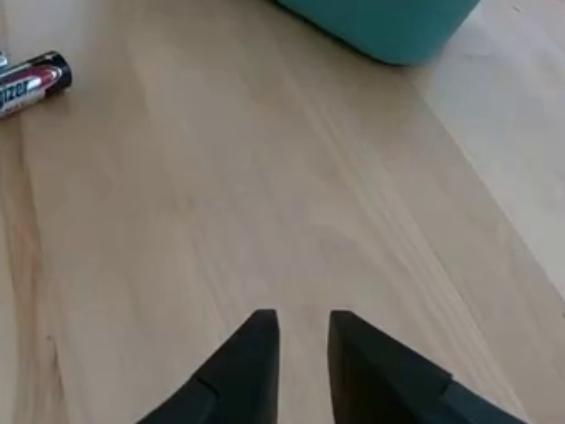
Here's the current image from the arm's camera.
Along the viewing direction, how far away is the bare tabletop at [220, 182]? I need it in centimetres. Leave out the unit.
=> 20
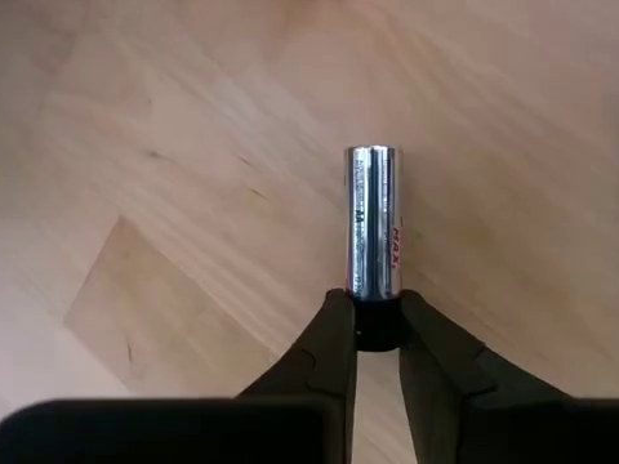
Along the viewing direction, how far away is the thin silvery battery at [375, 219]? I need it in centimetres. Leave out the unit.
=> 9
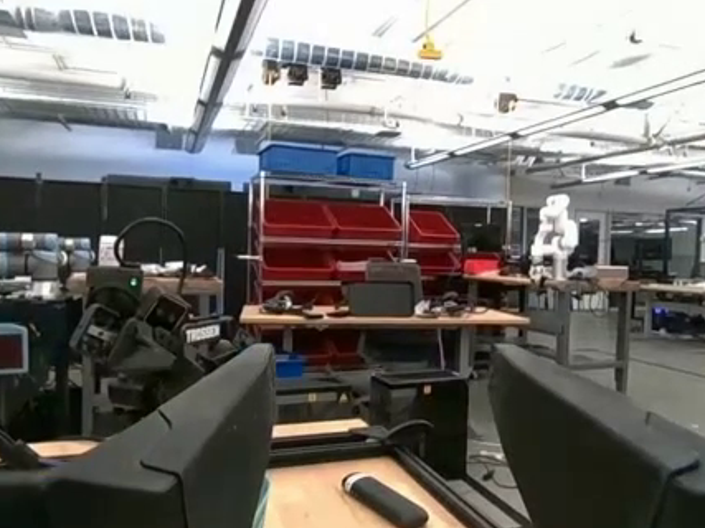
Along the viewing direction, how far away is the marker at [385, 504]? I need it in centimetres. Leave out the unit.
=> 65
